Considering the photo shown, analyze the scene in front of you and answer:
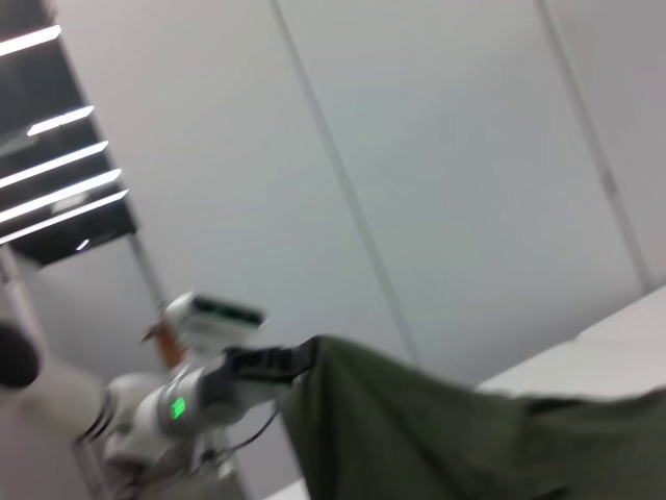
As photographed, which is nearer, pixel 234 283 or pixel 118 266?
pixel 234 283

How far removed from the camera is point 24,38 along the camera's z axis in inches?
122.72

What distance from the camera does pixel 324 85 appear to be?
1118 millimetres

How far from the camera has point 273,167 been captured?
114.9 centimetres

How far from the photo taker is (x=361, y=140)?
3.687 feet

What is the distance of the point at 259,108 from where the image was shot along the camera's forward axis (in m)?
1.13

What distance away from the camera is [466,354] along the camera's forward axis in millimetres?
1131

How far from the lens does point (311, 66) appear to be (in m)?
1.11

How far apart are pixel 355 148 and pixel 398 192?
0.11m

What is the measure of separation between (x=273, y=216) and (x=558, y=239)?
0.51m

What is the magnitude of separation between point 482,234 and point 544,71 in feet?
0.95

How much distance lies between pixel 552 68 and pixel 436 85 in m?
0.19

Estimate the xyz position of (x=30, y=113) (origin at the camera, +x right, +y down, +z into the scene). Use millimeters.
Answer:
(-1702, -774, 3517)

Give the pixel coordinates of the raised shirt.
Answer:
(416, 439)

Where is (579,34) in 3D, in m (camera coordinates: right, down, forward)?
(0.399, -0.363, 1.060)

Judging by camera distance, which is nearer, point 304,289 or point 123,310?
point 304,289

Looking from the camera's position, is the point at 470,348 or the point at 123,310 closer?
the point at 470,348

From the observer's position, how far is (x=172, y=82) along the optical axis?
3.669 ft
